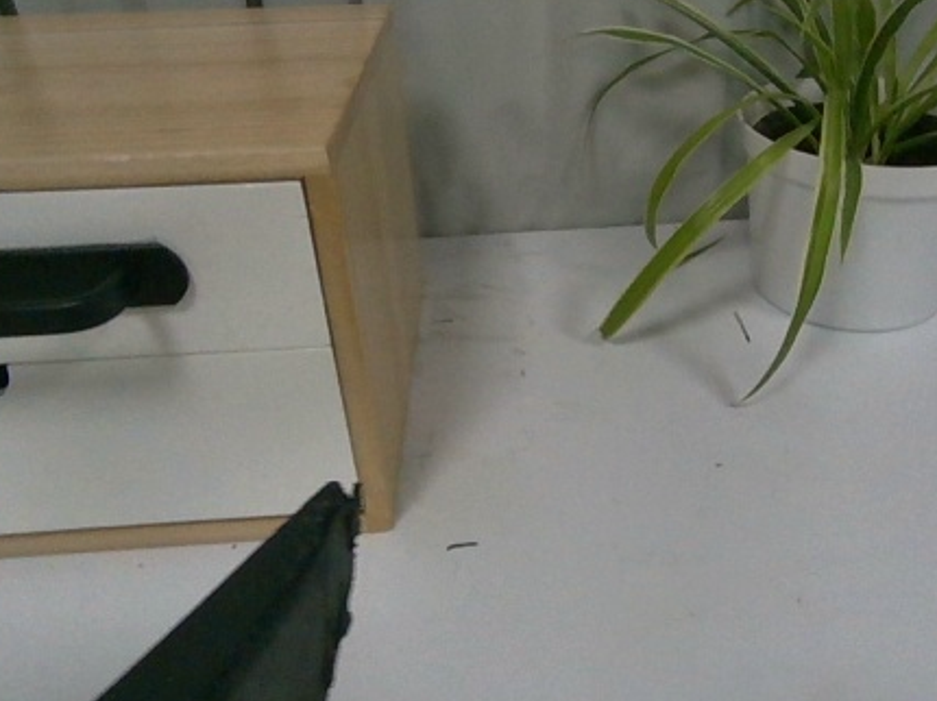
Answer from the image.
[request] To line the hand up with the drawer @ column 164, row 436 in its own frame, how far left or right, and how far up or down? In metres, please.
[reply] Left: 0.195 metres / down: 0.191 metres.
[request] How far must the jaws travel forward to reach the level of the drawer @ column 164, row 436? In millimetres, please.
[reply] Around 241 millimetres.
